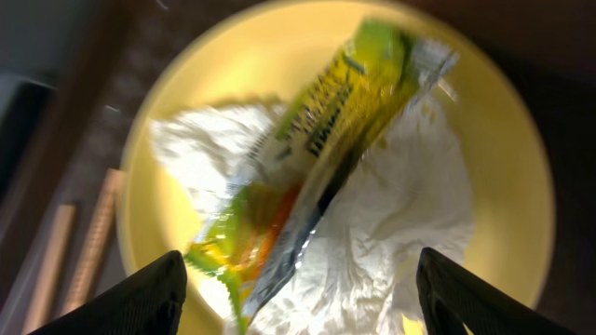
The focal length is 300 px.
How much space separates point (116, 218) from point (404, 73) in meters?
0.163

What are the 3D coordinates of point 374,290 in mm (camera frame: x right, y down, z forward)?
(35, 55, 134)

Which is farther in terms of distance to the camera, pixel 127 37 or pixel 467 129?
pixel 127 37

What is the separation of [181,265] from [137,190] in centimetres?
7.1

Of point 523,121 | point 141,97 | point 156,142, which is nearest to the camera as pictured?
point 523,121

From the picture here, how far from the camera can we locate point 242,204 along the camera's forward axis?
0.130m

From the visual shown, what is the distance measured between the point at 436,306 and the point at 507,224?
2.92 inches

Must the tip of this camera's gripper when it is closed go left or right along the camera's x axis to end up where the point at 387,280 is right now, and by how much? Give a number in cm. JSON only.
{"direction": "right", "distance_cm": 4.2}

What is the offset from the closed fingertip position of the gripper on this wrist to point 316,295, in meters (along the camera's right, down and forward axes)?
(0.010, 0.025, 0.044)

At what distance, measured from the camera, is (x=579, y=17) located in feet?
0.489

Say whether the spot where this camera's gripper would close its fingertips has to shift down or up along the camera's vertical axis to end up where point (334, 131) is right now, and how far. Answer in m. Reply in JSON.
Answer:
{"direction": "up", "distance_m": 0.048}

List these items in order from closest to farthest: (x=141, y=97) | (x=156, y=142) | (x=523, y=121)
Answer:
1. (x=523, y=121)
2. (x=156, y=142)
3. (x=141, y=97)

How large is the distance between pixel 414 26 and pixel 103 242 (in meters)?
0.195

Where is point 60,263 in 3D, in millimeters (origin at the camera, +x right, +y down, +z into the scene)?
(-133, 56, 170)

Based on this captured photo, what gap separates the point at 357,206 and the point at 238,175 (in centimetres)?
5.8

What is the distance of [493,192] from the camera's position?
5.34 inches

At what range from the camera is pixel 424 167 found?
0.472 ft

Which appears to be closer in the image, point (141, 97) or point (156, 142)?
point (156, 142)

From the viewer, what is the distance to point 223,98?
0.150 metres

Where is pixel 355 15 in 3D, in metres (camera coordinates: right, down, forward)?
(0.028, -0.069, 0.138)

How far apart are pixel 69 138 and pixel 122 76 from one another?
0.046 m

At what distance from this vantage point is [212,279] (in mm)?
149

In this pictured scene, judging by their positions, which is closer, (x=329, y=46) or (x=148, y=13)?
(x=329, y=46)

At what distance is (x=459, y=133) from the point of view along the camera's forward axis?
14.2cm

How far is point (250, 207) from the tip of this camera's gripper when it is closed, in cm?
4.3

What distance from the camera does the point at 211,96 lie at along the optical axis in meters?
0.149

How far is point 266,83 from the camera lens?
14.8cm
